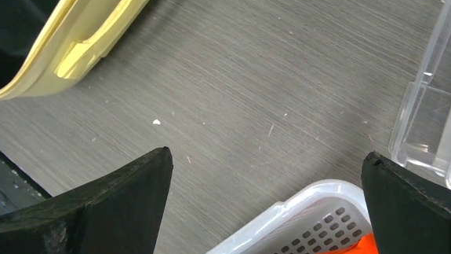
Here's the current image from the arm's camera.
**To centre the white perforated basket at (316, 223), which direction would be productive to pan, left or right?**
right

**If I pad the canvas so the white perforated basket at (316, 223) ends up centred, which side needs the extra padding, left or right?**
right

